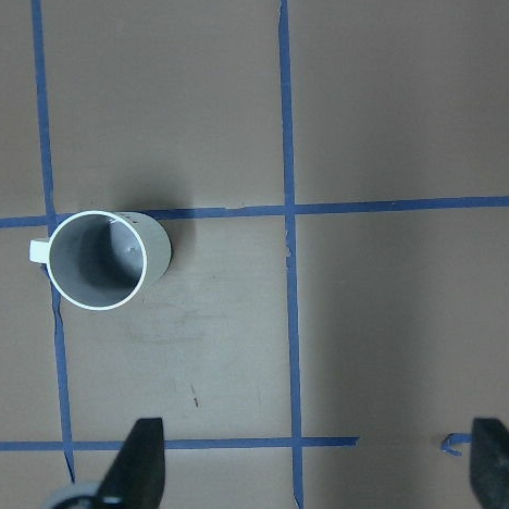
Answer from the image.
Gripper-frame vertical error to the cup (mm)? A rough figure will do.
Answer: Up: 14 millimetres
Approach-axis distance from fingertips to the cup, please. Measure in mm. A rough figure will do.
Answer: About 351 millimetres
how much do we shift the wrist sideways to center the fingers on the cup
Measure in mm. A rough figure will do.
Answer: Left: 187 millimetres
